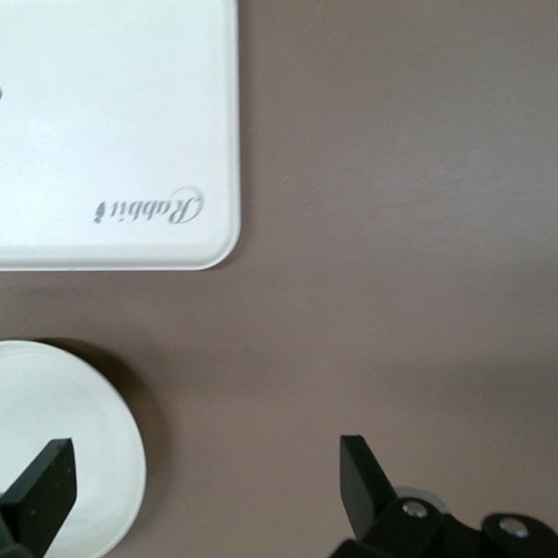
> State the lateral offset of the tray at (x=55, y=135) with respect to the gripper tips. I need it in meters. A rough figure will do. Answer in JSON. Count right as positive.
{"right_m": -0.13}
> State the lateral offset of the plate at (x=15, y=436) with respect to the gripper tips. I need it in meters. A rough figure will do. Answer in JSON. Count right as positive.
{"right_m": -0.18}
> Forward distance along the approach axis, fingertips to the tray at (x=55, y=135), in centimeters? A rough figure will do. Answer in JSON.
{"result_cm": 21}
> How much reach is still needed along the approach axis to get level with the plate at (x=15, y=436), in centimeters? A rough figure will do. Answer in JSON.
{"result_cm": 21}
